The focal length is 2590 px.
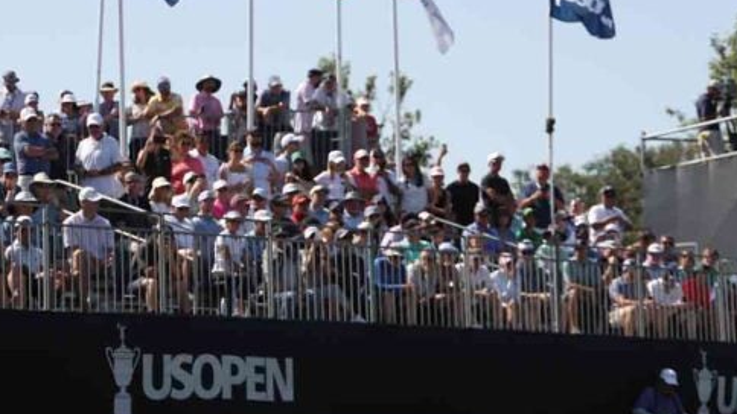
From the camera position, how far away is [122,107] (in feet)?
112

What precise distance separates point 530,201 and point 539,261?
4.04 metres

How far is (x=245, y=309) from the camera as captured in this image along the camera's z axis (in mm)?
30928

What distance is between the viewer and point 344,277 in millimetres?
31800

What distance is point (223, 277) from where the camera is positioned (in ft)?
100

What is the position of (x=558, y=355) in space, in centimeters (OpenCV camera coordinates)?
(247, 193, 3368)

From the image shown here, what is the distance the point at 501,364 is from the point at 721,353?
351 centimetres

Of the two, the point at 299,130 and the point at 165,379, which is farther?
the point at 299,130

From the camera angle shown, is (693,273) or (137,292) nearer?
(137,292)

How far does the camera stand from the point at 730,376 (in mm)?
35046

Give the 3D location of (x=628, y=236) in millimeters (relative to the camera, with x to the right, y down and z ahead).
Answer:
(3918, 448, 39040)

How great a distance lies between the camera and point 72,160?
33.3 metres

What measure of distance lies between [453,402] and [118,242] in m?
5.58

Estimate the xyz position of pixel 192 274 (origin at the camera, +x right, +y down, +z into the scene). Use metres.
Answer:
(-2.06, 0.79, 30.32)

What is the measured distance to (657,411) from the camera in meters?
33.7

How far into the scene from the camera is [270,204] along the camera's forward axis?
103 ft

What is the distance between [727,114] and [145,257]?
14723 millimetres

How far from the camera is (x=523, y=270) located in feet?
110

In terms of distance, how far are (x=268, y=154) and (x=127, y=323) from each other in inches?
201

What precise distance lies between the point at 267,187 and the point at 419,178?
15.0 feet
